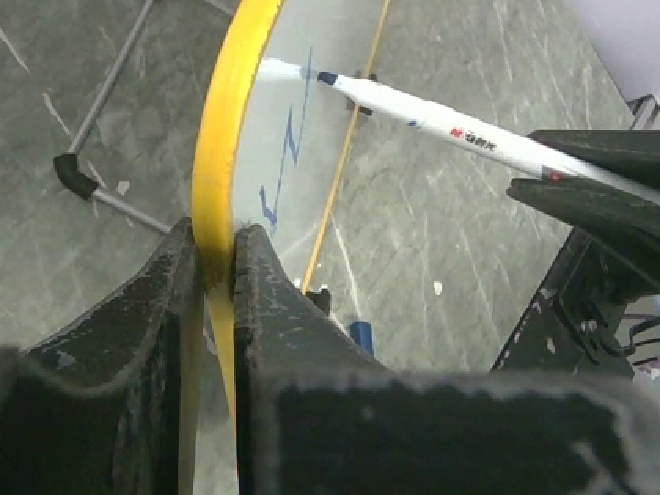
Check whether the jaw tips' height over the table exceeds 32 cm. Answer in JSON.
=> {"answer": false}
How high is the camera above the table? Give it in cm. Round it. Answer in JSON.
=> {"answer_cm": 32}
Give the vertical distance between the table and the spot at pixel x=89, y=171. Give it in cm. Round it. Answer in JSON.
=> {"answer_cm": 0}
